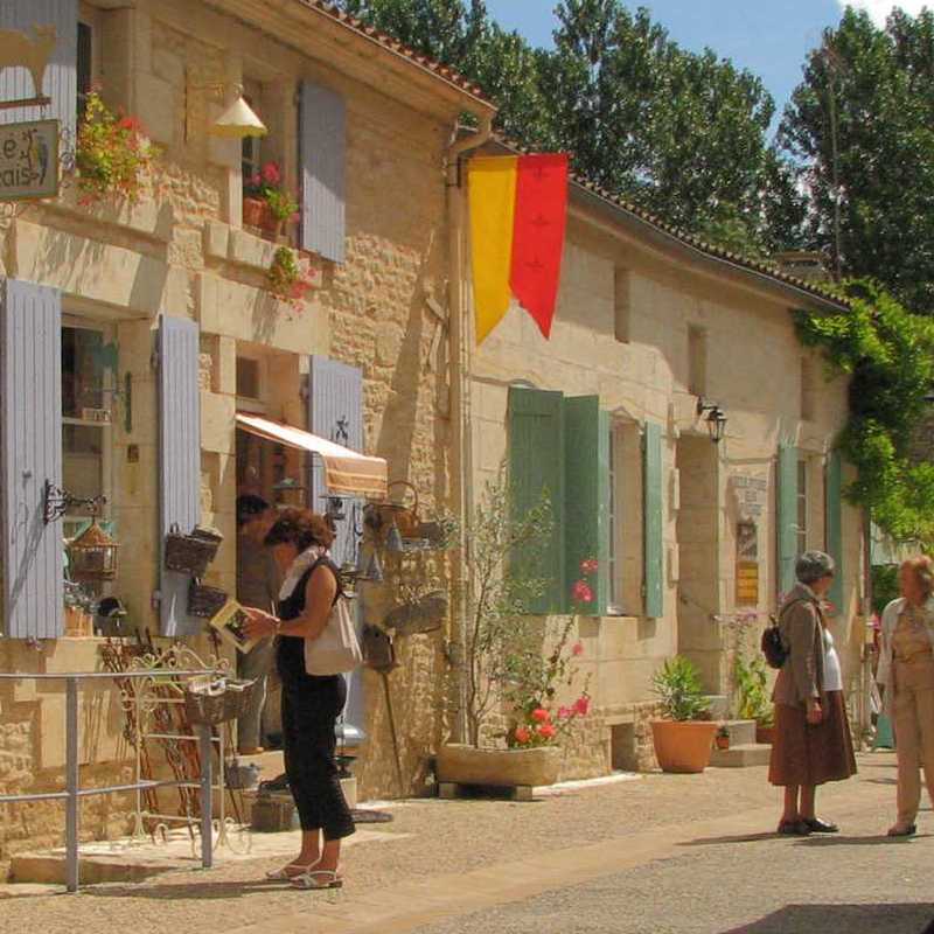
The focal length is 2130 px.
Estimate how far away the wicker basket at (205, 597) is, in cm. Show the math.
Edge pixels: (189, 587), (227, 601)
Real size ~ 23.0 cm
Apparent size = sqrt((227 - 189)**2 + (601 - 587)**2) = 40 px
Distance = focal length * real size / apparent size = 2130 * 23.0 / 40 = 1224.8 cm
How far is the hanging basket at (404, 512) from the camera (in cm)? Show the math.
Edge pixels: (400, 479), (407, 538)
Real size ~ 39.6 cm
Apparent size = sqrt((407 - 400)**2 + (538 - 479)**2) = 59 px
Distance = focal length * real size / apparent size = 2130 * 39.6 / 59 = 1429.6 cm
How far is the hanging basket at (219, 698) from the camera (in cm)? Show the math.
Edge pixels: (185, 698), (253, 686)
Real size ~ 31.9 cm
Apparent size = sqrt((253 - 185)**2 + (698 - 686)**2) = 69 px
Distance = focal length * real size / apparent size = 2130 * 31.9 / 69 = 984.7 cm
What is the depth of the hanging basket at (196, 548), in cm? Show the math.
Edge pixels: (164, 541), (222, 541)
Real size ~ 32.5 cm
Apparent size = 222 - 164 = 58 px
Distance = focal length * real size / apparent size = 2130 * 32.5 / 58 = 1193.5 cm
